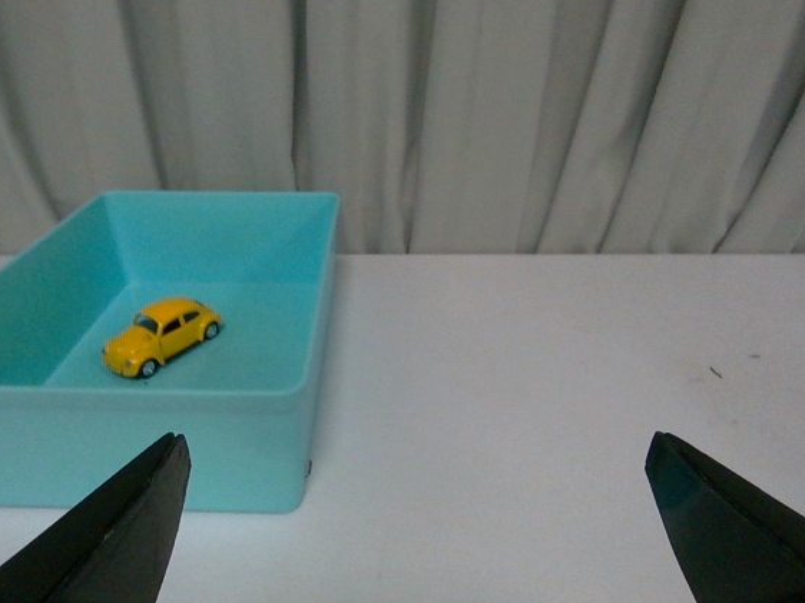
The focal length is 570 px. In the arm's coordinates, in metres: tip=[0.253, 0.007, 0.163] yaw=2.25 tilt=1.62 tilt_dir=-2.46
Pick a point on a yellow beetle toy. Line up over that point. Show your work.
Yellow beetle toy: pixel (161, 335)
Spot straight below the gripper: below the picture
Gap right in the picture: about -0.168 m
Gap up in the picture: about 0.331 m
Picture right, in the arm's axes = (cos(yaw), sin(yaw)) = (cos(2.25), sin(2.25)) = (-0.628, 0.778)
Picture up, in the arm's axes = (-sin(yaw), cos(yaw)) = (-0.778, -0.628)
Move = gap right * picture right + gap up * picture up = -0.168 * (-0.628, 0.778) + 0.331 * (-0.778, -0.628) = (-0.152, -0.339) m
Goal = tip + move = (0.253, 0.007) + (-0.152, -0.339) = (0.101, -0.332) m
Length of the move = sqrt((-0.152)^2 + (-0.339)^2) = 0.372 m
Already lined up (within 0.02 m)? 0.372 >= 0.02, so no
